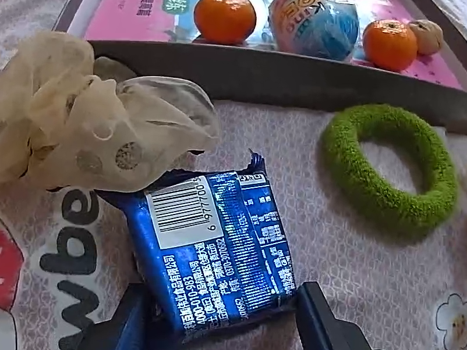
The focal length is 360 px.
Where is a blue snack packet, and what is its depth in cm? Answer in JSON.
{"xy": [208, 235], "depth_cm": 11.5}
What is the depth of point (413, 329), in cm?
13.3
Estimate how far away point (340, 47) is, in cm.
16.9
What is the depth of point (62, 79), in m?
0.104
